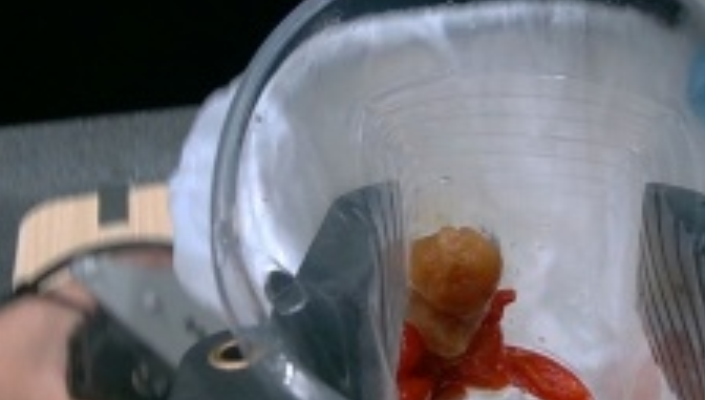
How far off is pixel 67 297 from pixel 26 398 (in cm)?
4.9

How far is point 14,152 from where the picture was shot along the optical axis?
1.49 metres

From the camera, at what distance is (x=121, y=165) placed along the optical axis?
1446mm

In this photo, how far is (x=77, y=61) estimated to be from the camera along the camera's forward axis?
121.3 cm

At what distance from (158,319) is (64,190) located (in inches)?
47.30

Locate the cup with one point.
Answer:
(552, 99)

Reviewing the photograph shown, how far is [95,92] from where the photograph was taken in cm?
127.0

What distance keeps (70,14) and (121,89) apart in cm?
16.7

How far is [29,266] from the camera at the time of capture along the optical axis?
0.53 metres

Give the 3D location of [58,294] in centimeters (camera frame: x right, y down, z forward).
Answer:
(-14.1, 4.6, 36.1)

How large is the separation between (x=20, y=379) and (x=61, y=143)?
124.3cm

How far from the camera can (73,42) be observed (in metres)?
1.18

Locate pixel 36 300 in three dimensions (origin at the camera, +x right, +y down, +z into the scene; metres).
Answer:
(-0.153, 0.049, 0.365)

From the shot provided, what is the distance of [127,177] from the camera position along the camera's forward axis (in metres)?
1.42

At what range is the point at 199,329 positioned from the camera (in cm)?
30.9
